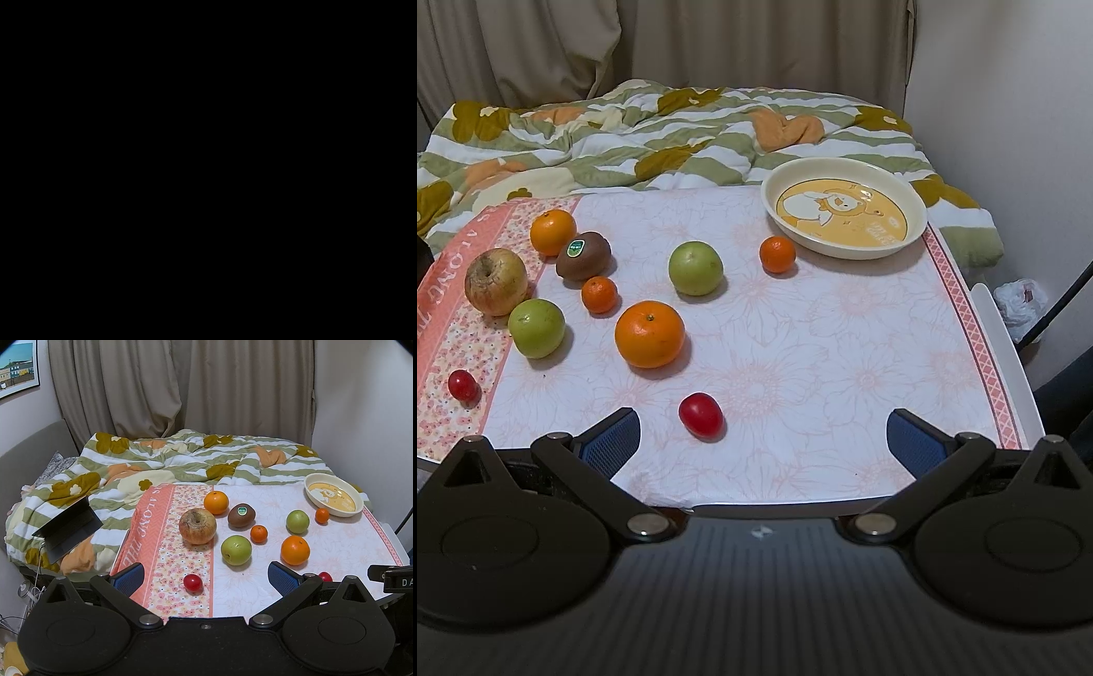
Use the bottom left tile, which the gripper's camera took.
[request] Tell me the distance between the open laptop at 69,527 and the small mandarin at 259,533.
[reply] approx. 78.5 centimeters
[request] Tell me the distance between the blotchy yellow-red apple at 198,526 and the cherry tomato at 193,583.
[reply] approx. 10.4 centimeters
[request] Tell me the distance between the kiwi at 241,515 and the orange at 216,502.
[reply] approx. 6.7 centimeters
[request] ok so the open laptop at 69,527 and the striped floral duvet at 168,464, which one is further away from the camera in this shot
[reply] the striped floral duvet
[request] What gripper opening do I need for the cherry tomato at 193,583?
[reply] approx. 2.9 centimeters
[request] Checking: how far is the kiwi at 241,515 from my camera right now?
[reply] approx. 39.3 centimeters
